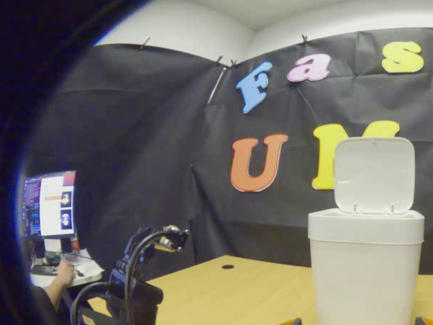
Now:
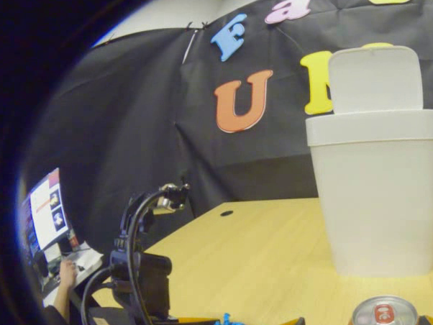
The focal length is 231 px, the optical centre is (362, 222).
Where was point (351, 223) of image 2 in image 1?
[335, 304]
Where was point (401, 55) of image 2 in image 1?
[400, 148]
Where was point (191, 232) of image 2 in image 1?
[191, 277]
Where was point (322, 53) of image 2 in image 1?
[334, 126]
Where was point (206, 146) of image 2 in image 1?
[217, 198]
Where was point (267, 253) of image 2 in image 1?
[260, 314]
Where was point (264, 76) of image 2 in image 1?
[279, 140]
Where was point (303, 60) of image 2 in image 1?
[316, 131]
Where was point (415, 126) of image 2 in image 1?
[397, 232]
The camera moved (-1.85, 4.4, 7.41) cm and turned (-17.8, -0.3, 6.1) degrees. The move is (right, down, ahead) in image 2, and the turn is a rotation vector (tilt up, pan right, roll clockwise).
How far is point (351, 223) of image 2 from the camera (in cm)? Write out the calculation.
In image 1: (335, 304)
Lens distortion: too large to triangulate
Estimated depth ≈ 35.7 cm
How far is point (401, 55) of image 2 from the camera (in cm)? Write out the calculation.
In image 1: (400, 148)
Lens distortion: too large to triangulate
Estimated depth ≈ 35.1 cm
